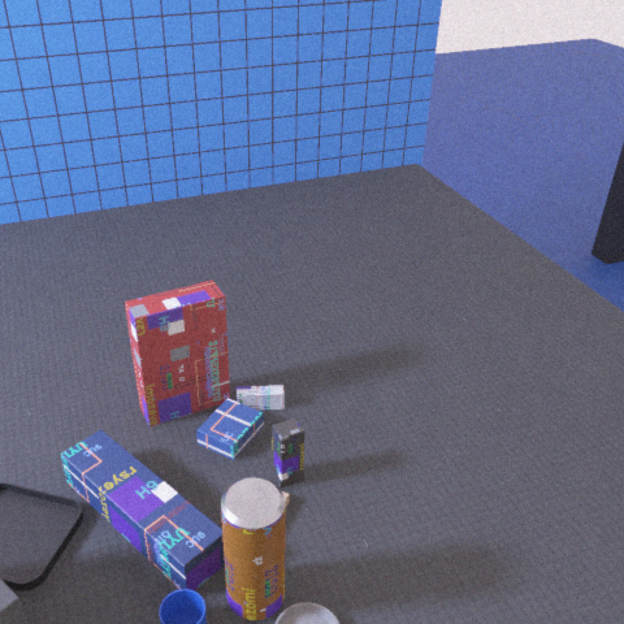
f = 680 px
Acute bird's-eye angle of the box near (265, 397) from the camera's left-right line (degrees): 6°
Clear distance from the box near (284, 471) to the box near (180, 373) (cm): 13 centimeters
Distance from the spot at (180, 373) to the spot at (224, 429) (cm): 8 centimeters
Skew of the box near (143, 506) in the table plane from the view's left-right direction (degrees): 41°
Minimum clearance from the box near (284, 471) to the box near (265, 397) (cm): 10 centimeters
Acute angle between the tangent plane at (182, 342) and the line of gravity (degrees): 0°
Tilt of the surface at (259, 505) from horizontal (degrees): 0°
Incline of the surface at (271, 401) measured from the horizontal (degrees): 89°
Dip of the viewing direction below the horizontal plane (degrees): 34°
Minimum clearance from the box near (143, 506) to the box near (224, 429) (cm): 9 centimeters
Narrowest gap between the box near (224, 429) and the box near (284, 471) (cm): 5 centimeters
